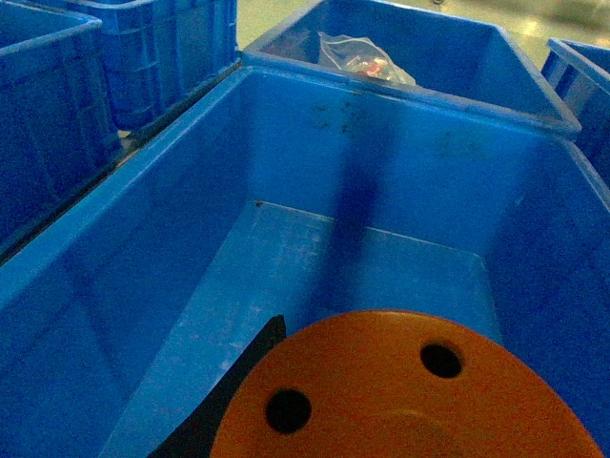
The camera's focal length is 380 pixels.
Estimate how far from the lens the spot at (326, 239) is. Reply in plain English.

The camera is 17.3 inches from the spot at (326, 239).

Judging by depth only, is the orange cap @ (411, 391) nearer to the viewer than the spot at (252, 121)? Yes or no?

Yes

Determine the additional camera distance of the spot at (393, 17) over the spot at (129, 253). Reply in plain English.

It's 19.3 inches farther away.

